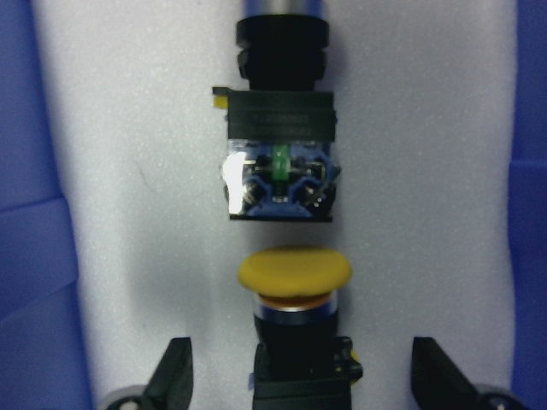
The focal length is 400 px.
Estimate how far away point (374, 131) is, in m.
0.148
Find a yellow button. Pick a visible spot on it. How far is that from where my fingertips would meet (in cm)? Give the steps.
Where the fingertips would meet: pixel (306, 348), depth ≈ 16.0 cm
Yellow button: pixel (285, 271), depth ≈ 13.3 cm
Forward = object depth - fingertip depth = 13.3 - 16.0 = -2.7 cm
Right of the fingertips ≈ -0.9 cm
Down from the fingertips ≈ -3.6 cm
Straight-line distance = √(forward² + right² + down²) = √((-2.7)² + (-0.9)² + (-3.6)²) = 4.6 cm
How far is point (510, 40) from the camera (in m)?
0.140
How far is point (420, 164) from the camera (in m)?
0.149
